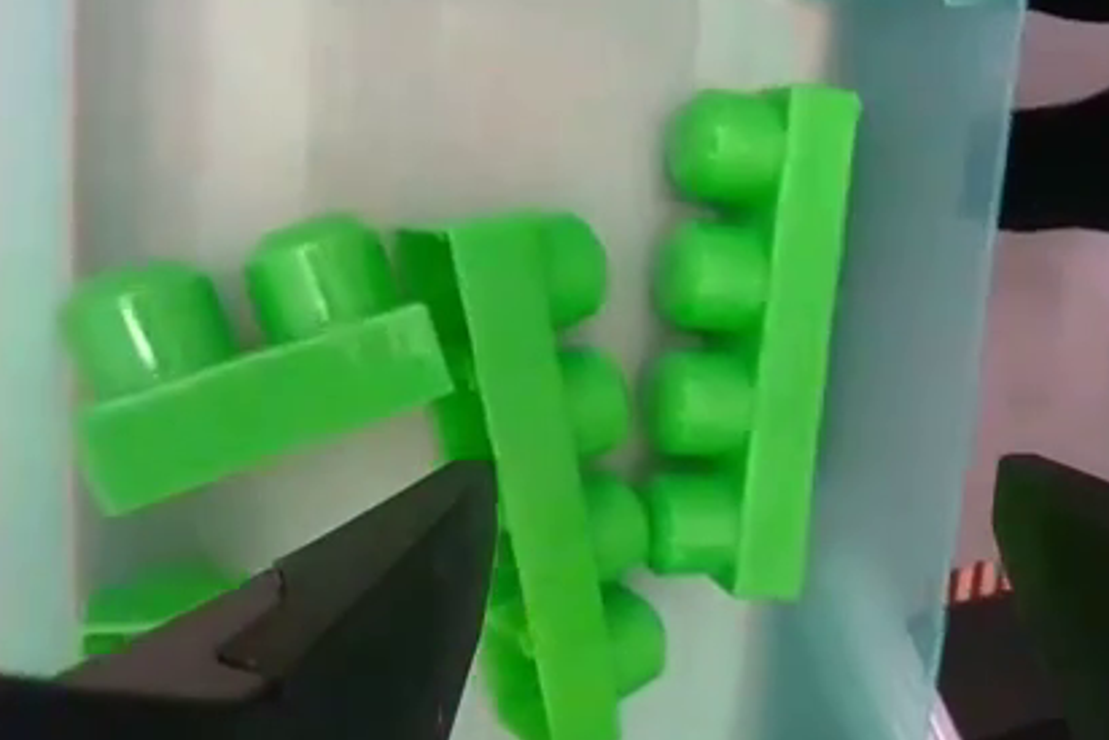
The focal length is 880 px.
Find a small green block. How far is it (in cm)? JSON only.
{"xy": [760, 143], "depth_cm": 20.0}
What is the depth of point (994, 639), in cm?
167.9
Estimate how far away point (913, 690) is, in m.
0.215
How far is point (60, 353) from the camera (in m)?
0.167
